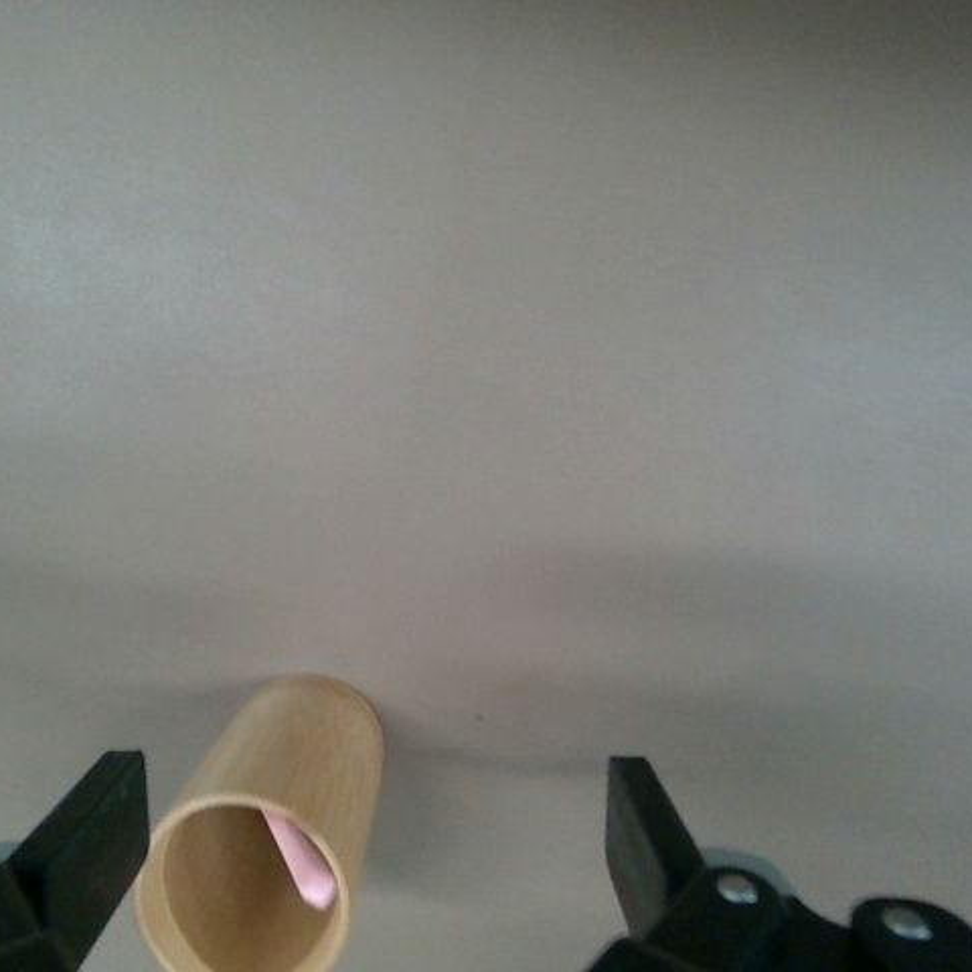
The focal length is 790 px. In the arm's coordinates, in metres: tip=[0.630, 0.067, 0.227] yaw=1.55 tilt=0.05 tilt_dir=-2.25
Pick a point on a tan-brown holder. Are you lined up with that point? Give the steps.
Tan-brown holder: at (217, 902)
Spot straight below the gripper: (427, 569)
Error right in the image: about -0.084 m
Error up in the image: about -0.121 m
Image right, in the arm's axes = (cos(yaw), sin(yaw)) = (cos(1.55), sin(1.55)) = (0.021, 1.000)
Image up, in the arm's axes = (-sin(yaw), cos(yaw)) = (-1.000, 0.021)
Move = error right * image right + error up * image up = -0.084 * (0.021, 1.000) + (-0.121) * (-1.000, 0.021) = (0.119, -0.087) m
Goal = tip + move = (0.630, 0.067) + (0.119, -0.087) = (0.749, -0.020) m
Distance to move = sqrt(0.119^2 + (-0.087)^2) = 0.147 m
Lined up (within 0.02 m)? 0.147 >= 0.02, so no
